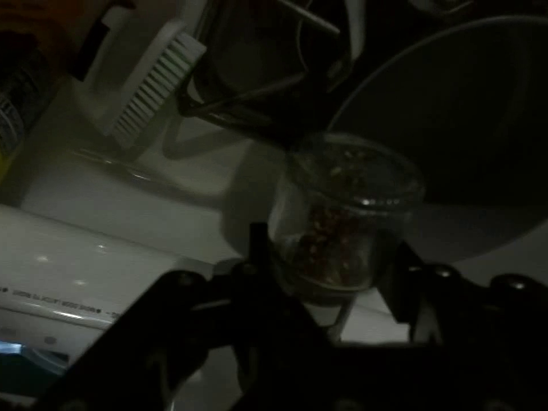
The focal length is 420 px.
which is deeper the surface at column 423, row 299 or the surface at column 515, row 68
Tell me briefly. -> The surface at column 515, row 68.
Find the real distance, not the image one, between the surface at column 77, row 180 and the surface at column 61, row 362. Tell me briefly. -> Roughly 7 in.
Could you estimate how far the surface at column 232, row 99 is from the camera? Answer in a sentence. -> That's 12 in.
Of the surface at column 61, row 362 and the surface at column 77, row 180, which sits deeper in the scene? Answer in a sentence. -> I'd go with the surface at column 77, row 180.
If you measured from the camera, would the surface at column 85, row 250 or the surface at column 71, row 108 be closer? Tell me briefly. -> Going with the surface at column 85, row 250.
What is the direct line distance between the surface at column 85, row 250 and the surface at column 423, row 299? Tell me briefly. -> roughly 7 in
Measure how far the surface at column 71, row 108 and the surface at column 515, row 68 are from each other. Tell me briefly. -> Looks like 12 in.
